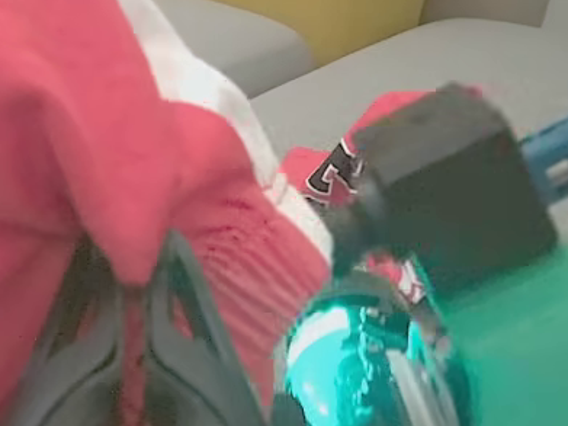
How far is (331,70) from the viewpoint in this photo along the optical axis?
1.003 m

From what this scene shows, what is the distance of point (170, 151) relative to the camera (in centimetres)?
9.3

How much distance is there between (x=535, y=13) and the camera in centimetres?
144.1

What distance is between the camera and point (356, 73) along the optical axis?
993 millimetres

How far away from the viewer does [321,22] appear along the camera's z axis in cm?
130.1

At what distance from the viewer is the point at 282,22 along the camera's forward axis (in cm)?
134.3

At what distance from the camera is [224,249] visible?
0.350 ft
